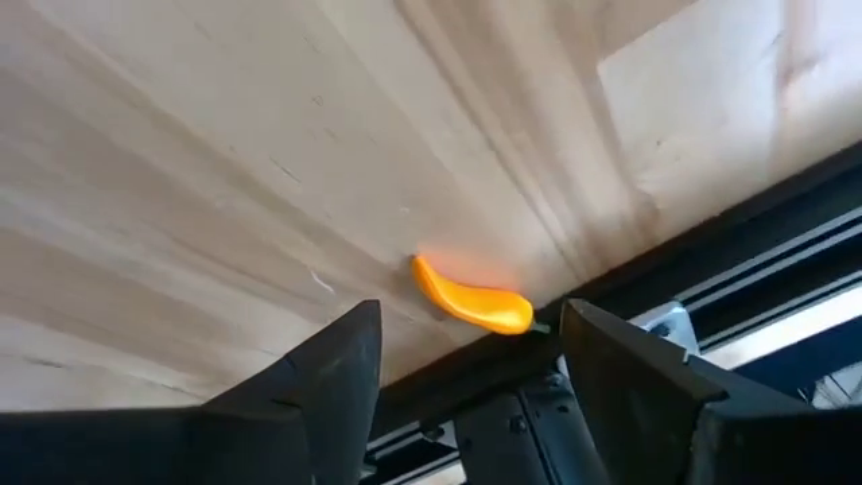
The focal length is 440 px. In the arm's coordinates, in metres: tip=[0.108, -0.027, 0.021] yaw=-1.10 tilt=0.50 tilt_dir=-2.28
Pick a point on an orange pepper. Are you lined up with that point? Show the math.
Orange pepper: pixel (470, 299)
Where the gripper would land: (447, 208)
Error right in the image ≈ 0.007 m
Error up in the image ≈ -0.037 m
Image right, in the arm's axes = (cos(yaw), sin(yaw)) = (cos(-1.10), sin(-1.10)) = (0.454, -0.891)
Image up, in the arm's axes = (-sin(yaw), cos(yaw)) = (0.891, 0.454)
Move = error right × image right + error up × image up = 0.007 × (0.454, -0.891) + (-0.037) × (0.891, 0.454) = (-0.030, -0.023) m
New position = tip + move = (0.108, -0.027) + (-0.030, -0.023) = (0.078, -0.050) m
Length of the move = √((-0.030)² + (-0.023)²) = 0.038 m
Lined up (within 0.02 m)? 0.038 ≥ 0.02, so no
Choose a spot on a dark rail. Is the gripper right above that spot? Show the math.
Dark rail: pixel (754, 256)
Where the gripper would land: (447, 208)
Error right in the image ≈ 0.112 m
Error up in the image ≈ -0.027 m
Image right, in the arm's axes = (cos(yaw), sin(yaw)) = (cos(-1.10), sin(-1.10)) = (0.454, -0.891)
Image up, in the arm's axes = (-sin(yaw), cos(yaw)) = (0.891, 0.454)
Move = error right × image right + error up × image up = 0.112 × (0.454, -0.891) + (-0.027) × (0.891, 0.454) = (0.027, -0.112) m
New position = tip + move = (0.108, -0.027) + (0.027, -0.112) = (0.135, -0.139) m
Length of the move = √(0.027² + (-0.112)²) = 0.115 m
Lined up (within 0.02 m)? 0.115 ≥ 0.02, so no
